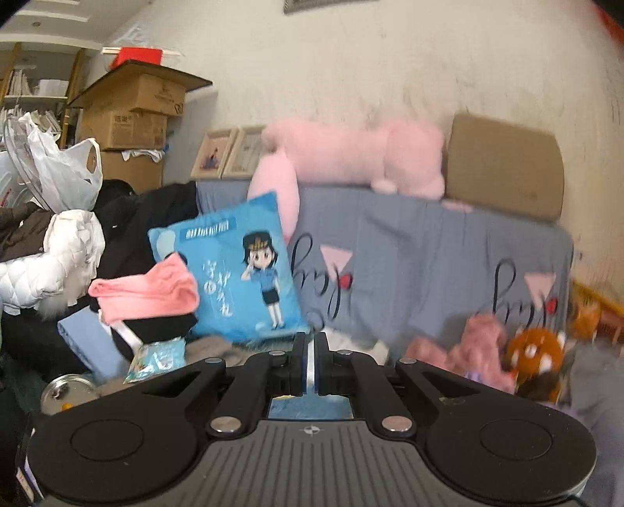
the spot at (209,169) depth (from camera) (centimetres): 114.3
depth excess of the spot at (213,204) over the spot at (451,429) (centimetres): 97.6
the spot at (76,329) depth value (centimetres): 46.8
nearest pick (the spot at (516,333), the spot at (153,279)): spot at (516,333)
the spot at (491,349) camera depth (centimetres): 55.5
